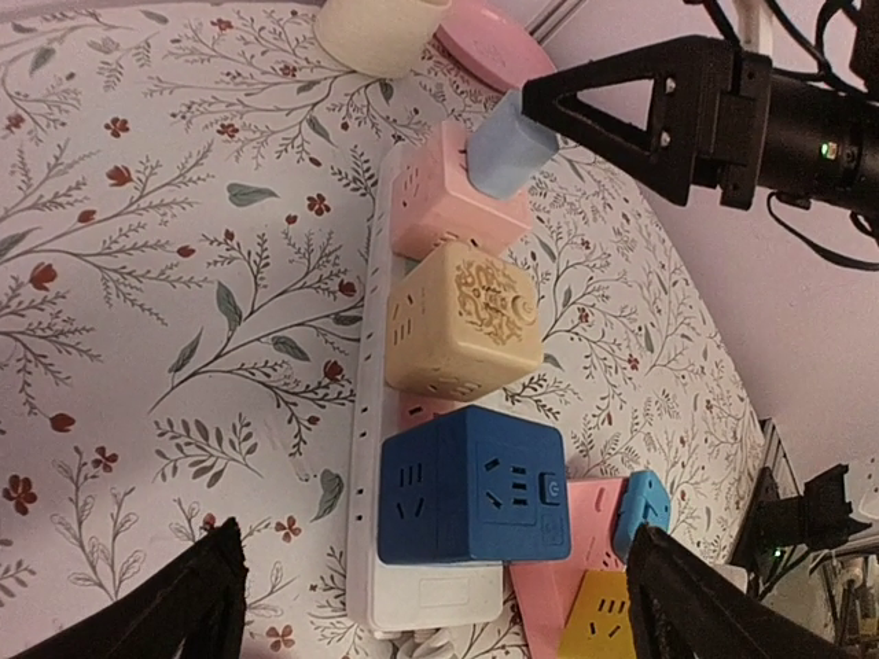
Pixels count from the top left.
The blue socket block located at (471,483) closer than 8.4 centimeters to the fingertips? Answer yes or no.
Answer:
Yes
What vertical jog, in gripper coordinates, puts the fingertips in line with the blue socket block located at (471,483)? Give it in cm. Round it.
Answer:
3 down
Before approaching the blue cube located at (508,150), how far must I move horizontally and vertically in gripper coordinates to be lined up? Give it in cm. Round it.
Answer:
3 right, then 7 up
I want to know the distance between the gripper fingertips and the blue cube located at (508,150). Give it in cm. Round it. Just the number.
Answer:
18
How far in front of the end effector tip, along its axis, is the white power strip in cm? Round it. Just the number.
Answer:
5
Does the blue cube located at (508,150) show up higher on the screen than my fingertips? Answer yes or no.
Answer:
Yes
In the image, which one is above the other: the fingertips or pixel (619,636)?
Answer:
The fingertips
